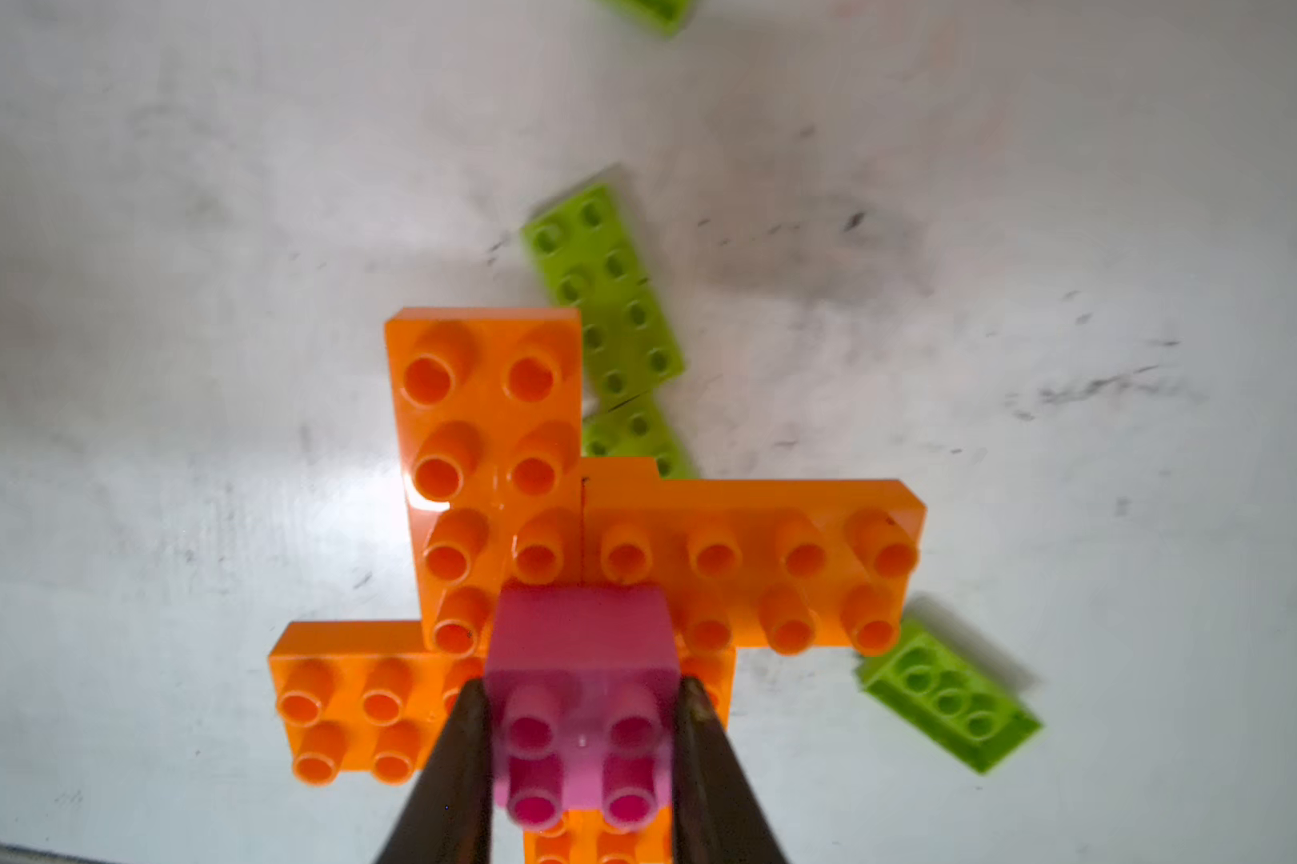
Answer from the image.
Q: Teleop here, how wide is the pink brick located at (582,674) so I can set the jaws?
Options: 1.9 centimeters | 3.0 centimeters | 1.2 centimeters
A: 3.0 centimeters
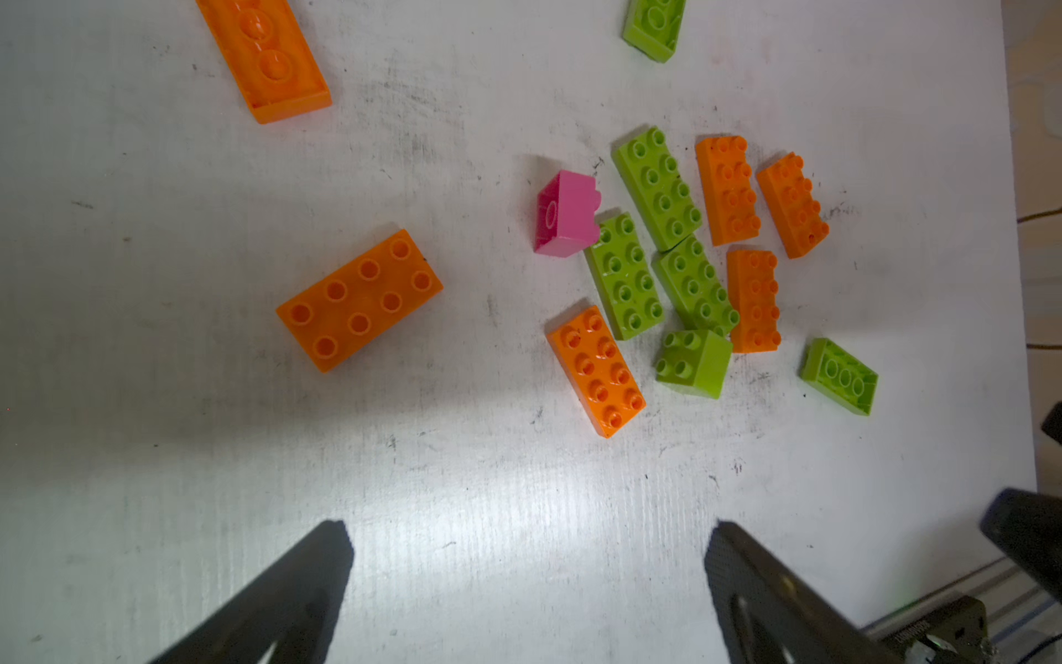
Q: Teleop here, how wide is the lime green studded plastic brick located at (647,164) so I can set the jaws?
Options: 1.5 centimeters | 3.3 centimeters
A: 3.3 centimeters
